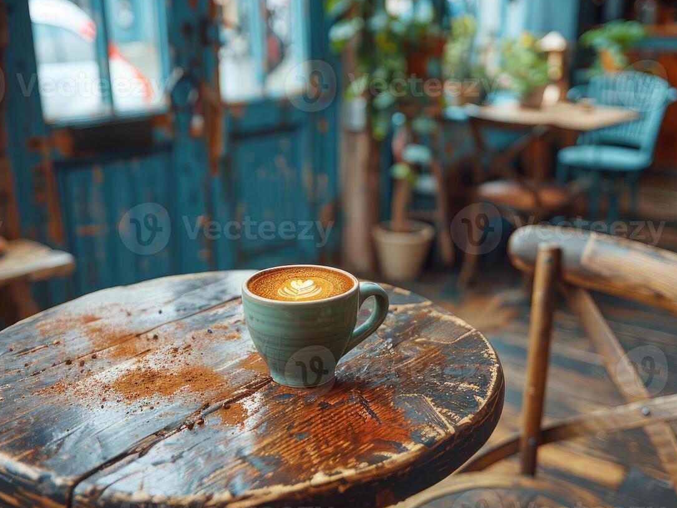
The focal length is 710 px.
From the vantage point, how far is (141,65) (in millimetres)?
2597

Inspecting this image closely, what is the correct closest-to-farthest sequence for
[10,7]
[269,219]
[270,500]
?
[270,500] < [10,7] < [269,219]

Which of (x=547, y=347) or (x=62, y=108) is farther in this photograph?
(x=62, y=108)

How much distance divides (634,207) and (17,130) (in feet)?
11.8

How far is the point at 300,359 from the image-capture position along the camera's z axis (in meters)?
0.82

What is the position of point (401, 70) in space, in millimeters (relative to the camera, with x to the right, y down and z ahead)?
(286, -829, 3197)

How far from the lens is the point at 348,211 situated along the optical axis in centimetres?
362

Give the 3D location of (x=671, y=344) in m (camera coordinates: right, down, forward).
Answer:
(1.36, 0.37, 2.88)

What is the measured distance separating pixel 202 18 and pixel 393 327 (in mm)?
2064

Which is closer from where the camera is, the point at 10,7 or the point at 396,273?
the point at 10,7

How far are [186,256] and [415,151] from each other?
3.94 ft

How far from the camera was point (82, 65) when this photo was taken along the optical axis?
94.1 inches

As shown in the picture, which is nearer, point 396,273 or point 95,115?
point 95,115

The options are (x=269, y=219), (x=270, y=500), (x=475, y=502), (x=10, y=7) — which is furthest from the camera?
(x=269, y=219)

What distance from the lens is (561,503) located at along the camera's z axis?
115 centimetres

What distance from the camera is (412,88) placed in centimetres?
326

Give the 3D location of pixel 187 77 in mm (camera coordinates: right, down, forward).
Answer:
(-574, -673, 2705)

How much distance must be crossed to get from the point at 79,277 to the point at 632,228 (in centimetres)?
334

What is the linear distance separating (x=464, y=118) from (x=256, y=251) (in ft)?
3.89

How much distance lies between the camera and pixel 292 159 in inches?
132

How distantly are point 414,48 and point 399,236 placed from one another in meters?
0.90

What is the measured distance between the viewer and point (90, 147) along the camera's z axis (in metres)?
2.44

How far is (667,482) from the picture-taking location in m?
1.98
